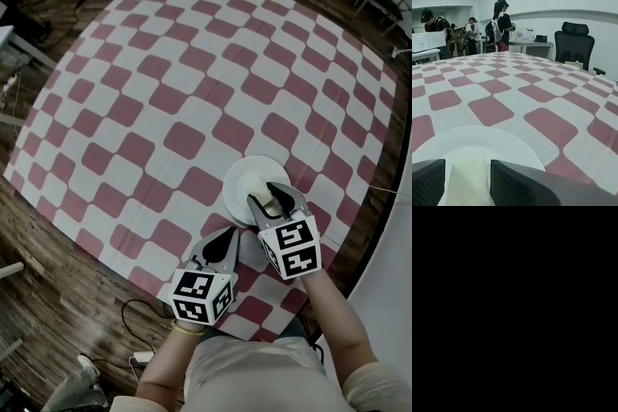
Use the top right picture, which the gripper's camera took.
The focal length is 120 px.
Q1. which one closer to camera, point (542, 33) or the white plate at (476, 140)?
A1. The white plate at (476, 140).

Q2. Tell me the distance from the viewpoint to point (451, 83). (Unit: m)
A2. Roughly 0.320 meters.

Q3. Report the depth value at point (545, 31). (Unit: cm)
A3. Roughly 271.5 centimeters.

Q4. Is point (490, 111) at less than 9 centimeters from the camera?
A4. No.

